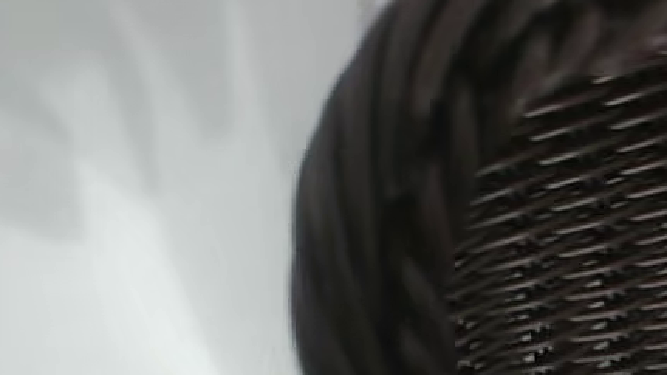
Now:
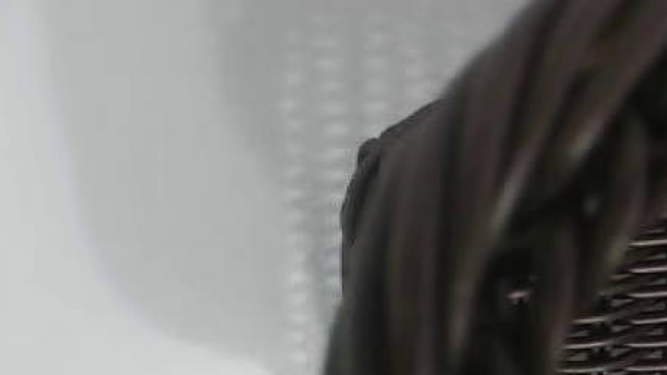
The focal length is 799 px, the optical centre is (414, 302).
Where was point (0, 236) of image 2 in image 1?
[251, 225]
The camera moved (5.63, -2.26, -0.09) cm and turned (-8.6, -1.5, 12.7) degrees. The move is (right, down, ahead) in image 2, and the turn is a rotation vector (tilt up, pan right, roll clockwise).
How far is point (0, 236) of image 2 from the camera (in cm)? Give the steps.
Match in image 1: (251, 225)
Lens distortion: small
With the camera's turn undone = (251, 225) rotated by (8.6, 1.5, -12.7) degrees = (243, 140)
Disparity in x = 243 − 0 = 243 px
Pixels from centre = 243 − 414 = -171 px
Depth = (focal length × move right − pixels from centre × move ahead) / disparity = (799 × 5.63 − (-171) × (-0.09)) / 243 = (4498.37 − 15.39) / 243 = 4482.98 / 243 = 18.4 cm
